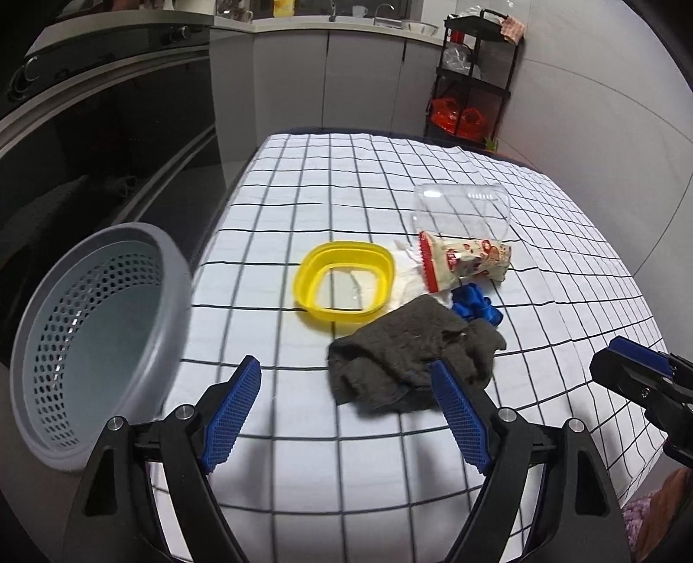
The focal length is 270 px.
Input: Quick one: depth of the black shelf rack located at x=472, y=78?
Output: Roughly 667 millimetres
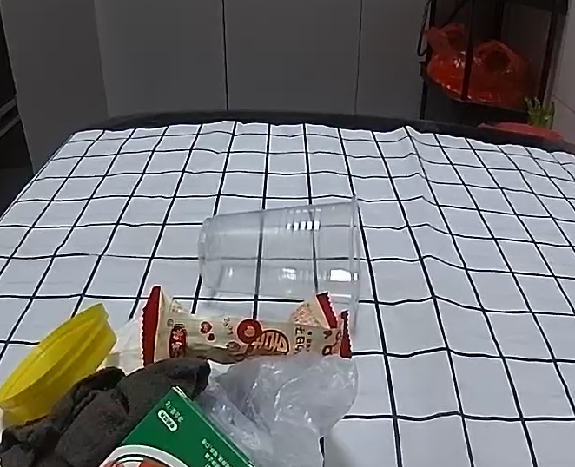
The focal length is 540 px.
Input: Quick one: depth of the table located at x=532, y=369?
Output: Roughly 298 millimetres
